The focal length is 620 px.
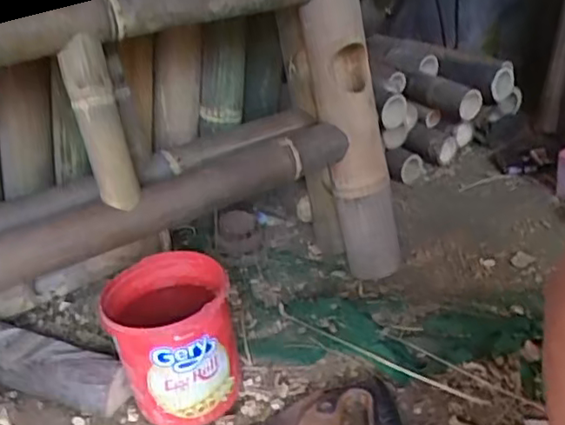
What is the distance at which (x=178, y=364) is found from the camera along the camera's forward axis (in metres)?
0.66

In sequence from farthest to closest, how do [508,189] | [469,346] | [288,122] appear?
[508,189] > [288,122] > [469,346]

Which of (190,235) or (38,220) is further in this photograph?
(190,235)

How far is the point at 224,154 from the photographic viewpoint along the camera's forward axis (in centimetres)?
80.7

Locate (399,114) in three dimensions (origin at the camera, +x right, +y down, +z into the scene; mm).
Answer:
(220, -185, 1161)

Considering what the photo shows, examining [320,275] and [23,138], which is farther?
[320,275]

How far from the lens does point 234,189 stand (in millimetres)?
774

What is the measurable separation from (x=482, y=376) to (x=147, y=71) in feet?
1.89

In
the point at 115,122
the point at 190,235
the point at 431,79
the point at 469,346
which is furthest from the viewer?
the point at 431,79

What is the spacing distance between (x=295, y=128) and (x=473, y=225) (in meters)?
0.37

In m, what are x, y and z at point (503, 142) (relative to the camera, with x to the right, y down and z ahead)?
(0.473, -0.149, 1.314)

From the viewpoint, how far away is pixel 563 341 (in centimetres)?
35.6

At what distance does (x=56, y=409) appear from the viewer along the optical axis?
748 mm

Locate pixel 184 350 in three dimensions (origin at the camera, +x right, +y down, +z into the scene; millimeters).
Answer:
(-103, 146, 652)

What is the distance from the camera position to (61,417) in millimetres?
741

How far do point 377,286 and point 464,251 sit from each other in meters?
0.17

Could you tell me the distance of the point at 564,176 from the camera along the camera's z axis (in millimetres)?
1083

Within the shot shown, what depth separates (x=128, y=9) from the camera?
61.7 cm

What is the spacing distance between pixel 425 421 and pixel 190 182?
38.4 cm

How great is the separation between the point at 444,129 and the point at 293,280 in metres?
0.56

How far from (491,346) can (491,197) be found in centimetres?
44.7

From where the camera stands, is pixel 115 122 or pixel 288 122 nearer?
pixel 115 122

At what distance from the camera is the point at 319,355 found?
78.5 centimetres
